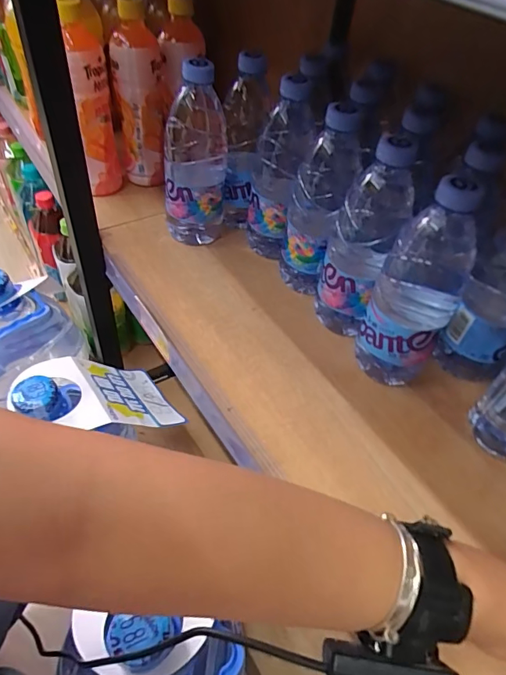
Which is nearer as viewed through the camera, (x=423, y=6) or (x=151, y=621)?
(x=151, y=621)

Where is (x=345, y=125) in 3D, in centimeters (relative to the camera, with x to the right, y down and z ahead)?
(8.2, -18.9, 39.8)

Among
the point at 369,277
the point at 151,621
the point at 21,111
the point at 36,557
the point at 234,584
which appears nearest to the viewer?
the point at 36,557

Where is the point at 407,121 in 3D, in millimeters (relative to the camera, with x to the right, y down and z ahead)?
(140, -195, 405)

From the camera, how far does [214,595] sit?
0.208m

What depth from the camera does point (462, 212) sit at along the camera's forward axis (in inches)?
12.86

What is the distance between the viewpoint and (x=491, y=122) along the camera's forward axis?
409 mm

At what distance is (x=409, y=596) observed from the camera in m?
0.227

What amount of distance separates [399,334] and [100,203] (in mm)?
448

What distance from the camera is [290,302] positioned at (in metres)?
0.515

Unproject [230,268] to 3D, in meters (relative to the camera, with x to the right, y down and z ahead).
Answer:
(-0.027, -0.084, 0.546)

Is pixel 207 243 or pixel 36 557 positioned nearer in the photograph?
pixel 36 557

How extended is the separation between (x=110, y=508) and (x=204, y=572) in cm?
5.2

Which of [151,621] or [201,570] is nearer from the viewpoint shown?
[201,570]

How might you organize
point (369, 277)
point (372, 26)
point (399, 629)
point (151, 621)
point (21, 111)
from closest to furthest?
point (399, 629) → point (151, 621) → point (369, 277) → point (372, 26) → point (21, 111)

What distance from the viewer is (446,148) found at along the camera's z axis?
0.457 m

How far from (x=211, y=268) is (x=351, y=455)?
0.911 feet

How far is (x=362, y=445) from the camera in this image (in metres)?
0.394

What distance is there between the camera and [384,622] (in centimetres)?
23.0

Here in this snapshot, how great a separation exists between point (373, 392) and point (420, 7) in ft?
1.248

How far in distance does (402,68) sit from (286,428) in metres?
0.408

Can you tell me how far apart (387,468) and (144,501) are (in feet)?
0.822

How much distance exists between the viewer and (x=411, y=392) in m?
0.441
